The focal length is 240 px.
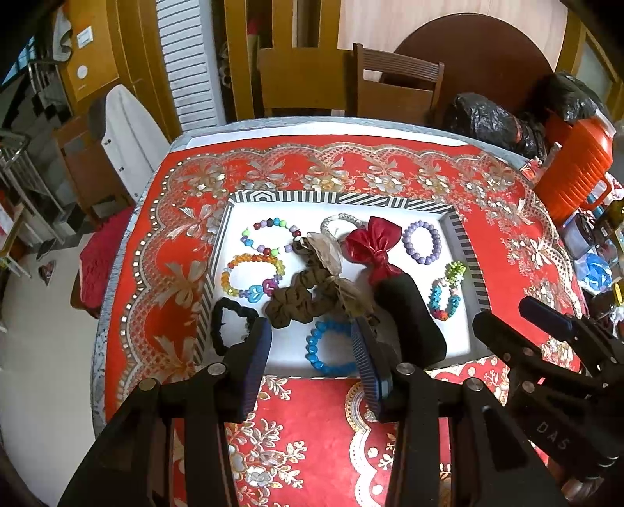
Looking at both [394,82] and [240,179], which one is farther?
[394,82]

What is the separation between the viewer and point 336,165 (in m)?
0.408

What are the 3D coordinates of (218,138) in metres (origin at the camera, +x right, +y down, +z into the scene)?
(-0.210, -0.277, 0.457)

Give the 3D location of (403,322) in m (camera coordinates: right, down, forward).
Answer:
(0.095, 0.063, 0.232)

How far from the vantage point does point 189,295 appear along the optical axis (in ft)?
0.882

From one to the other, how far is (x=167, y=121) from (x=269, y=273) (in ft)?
3.408

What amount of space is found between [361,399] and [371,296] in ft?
0.392

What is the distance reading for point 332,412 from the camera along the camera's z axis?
210 millimetres

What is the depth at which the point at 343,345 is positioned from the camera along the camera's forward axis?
24.5 cm

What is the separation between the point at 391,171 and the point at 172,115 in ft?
3.312

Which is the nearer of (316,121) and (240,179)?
(240,179)

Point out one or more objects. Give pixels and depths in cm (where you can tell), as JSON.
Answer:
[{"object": "multicoloured bracelet", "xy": [446, 290]}, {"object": "black pouch", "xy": [413, 316], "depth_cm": 23.1}, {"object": "blue bead bracelet", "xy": [325, 347]}, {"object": "brown scrunchie", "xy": [300, 298], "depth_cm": 25.1}, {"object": "black scrunchie", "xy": [230, 325], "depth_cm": 24.9}, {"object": "white tray", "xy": [425, 212], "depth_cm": 33.4}]

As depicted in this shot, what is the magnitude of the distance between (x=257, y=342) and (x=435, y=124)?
1.106m

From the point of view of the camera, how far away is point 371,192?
37.4 centimetres

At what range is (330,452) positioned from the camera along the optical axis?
18.6 cm

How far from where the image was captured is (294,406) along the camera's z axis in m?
0.212

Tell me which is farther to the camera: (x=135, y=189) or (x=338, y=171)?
(x=135, y=189)

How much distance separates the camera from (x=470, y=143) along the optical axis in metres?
0.492
